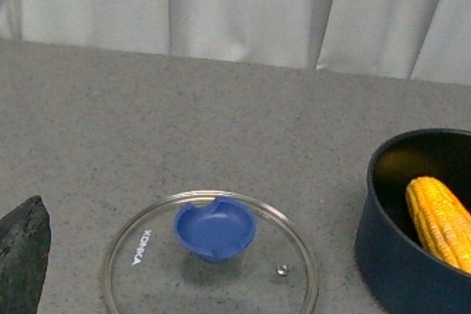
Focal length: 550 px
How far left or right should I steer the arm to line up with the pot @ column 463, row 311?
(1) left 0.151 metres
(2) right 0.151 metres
2
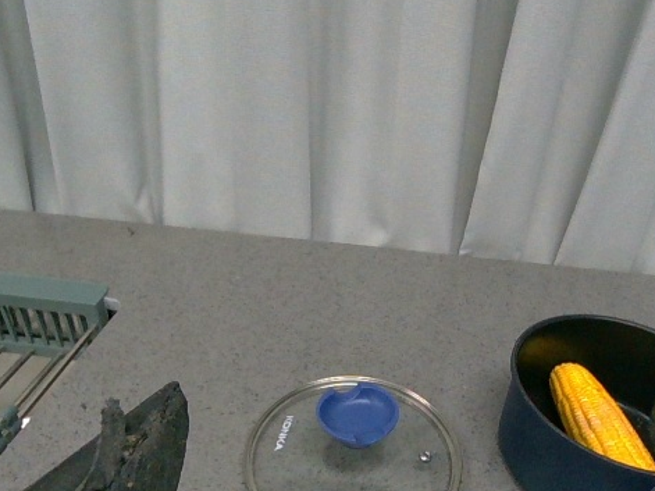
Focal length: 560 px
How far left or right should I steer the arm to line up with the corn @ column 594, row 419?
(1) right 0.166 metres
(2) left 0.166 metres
1
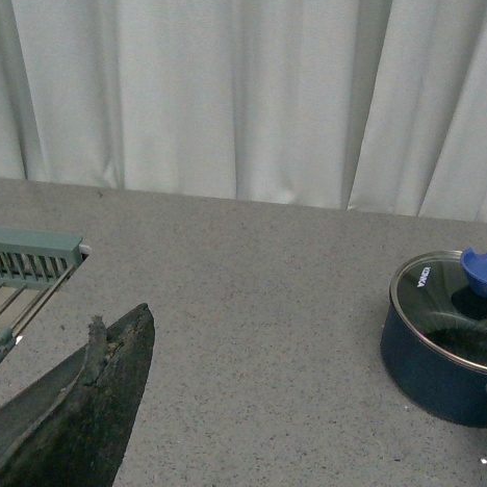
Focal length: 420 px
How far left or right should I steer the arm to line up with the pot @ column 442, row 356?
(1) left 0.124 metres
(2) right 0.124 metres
2
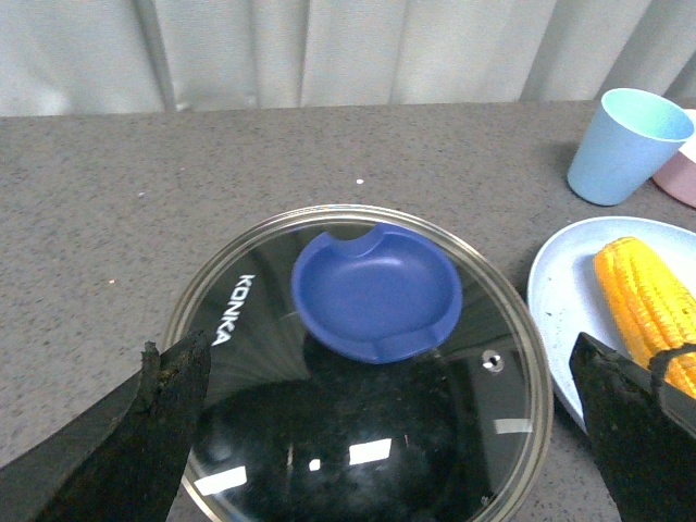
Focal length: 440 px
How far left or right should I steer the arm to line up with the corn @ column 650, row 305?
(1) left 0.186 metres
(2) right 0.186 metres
2
